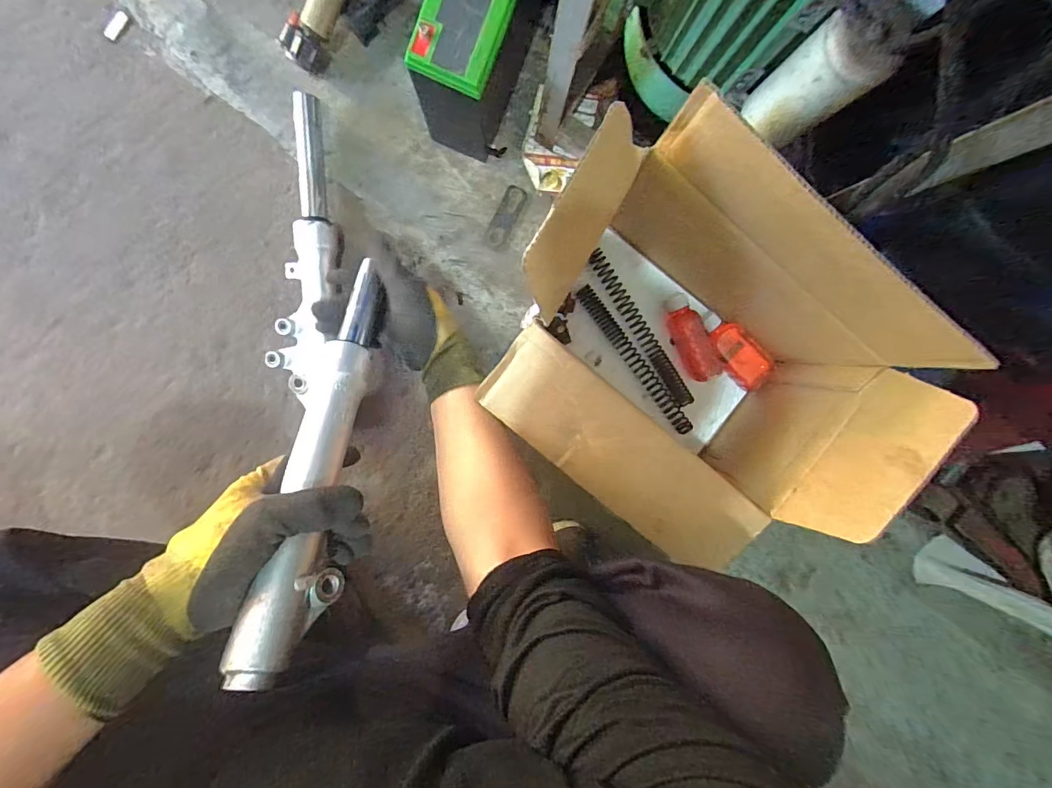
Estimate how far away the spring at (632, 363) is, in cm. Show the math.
Opposite edges: (579, 287), (687, 433)
Actual size ≈ 24.9 cm
Size in pixels = sqrt((687 - 579)^2 + (433 - 287)^2) = 182 px
Focal length ≈ 440 px
Distance = focal length * actual size / size in pixels = 440 * 24.9 / 182 = 60.2 cm
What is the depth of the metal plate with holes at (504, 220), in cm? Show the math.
Opposite edges: (519, 186), (491, 247)
Actual size ≈ 9.0 cm
Size in pixels = sqrt((519 - 491)^2 + (247 - 186)^2) = 67 px
Distance = focal length * actual size / size in pixels = 440 * 9.0 / 67 = 59.1 cm
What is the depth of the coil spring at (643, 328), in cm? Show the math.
Opposite edges: (592, 253), (687, 404)
Actual size ≈ 24.3 cm
Size in pixels = sqrt((687 - 592)^2 + (404 - 253)^2) = 178 px
Distance = focal length * actual size / size in pixels = 440 * 24.3 / 178 = 60.1 cm
